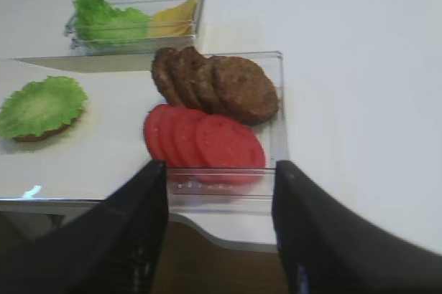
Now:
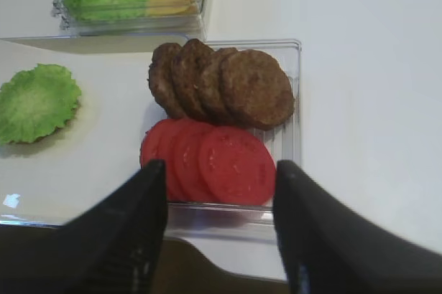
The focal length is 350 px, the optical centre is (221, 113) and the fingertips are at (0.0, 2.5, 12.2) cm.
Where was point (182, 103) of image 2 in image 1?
[180, 94]
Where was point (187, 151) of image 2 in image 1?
[185, 130]
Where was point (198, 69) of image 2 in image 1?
[194, 69]
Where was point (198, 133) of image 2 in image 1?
[193, 117]
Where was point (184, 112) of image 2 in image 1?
[181, 102]
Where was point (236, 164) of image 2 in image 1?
[229, 146]
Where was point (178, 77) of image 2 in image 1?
[177, 71]
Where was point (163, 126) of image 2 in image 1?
[163, 109]
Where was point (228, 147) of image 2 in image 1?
[222, 131]
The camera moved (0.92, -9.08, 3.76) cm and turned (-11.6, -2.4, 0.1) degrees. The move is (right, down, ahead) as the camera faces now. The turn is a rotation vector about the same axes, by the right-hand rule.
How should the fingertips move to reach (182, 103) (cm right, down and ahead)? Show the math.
Same point in image 1: (180, 94)
Lens distortion: small
Without the rotation = (180, 94) rotated by (11.6, 2.4, -0.1) degrees = (194, 21)
Shift in y = 21 - 103 = -82 px
Pixels from centre = 21 - 113 = -92 px
Depth = (focal length × move down - pixels from centre × move ahead) / shift = (350 × (-9.08) - (-92) × 3.76) / (-82) = (-3178 - (-345.92)) / (-82) = -2832.08 / (-82) = 34.5 cm
Right of the camera = (x - centre x) × depth / focal length = (182 - 221) × 34.5 / 350 = -3.8 cm
Down from the camera = (y - centre y) × depth / focal length = (103 - 113) × 34.5 / 350 = -1.0 cm
From the fingertips = (right, down, depth) - fingertips = (-3.8, -1.0, 34.5) - (0.0, 2.5, 12.2) = (-3.8, -3.5, 22.3) cm
Would the fingertips close on that exact spot? no
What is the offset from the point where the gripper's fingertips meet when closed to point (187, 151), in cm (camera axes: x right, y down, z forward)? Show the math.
Same point in image 1: (185, 130)
Lens distortion: small
Without the rotation = (185, 130) rotated by (11.6, 2.4, -0.1) degrees = (199, 59)
Shift in y = 59 - 151 = -92 px
Pixels from centre = 59 - 113 = -54 px
Depth = (focal length × move down - pixels from centre × move ahead) / shift = (350 × (-9.08) - (-54) × 3.76) / (-92) = (-3178 - (-203.04)) / (-92) = -2974.96 / (-92) = 32.3 cm
Right of the camera = (x - centre x) × depth / focal length = (187 - 221) × 32.3 / 350 = -3.1 cm
Down from the camera = (y - centre y) × depth / focal length = (151 - 113) × 32.3 / 350 = 3.5 cm
From the fingertips = (right, down, depth) - fingertips = (-3.1, 3.5, 32.3) - (0.0, 2.5, 12.2) = (-3.1, 1.0, 20.1) cm
Would the fingertips close on that exact spot? no
